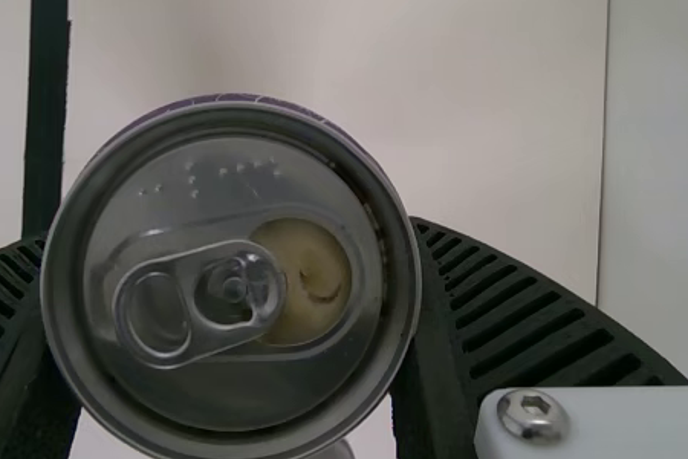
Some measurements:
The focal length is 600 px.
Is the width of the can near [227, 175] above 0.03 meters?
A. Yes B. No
A

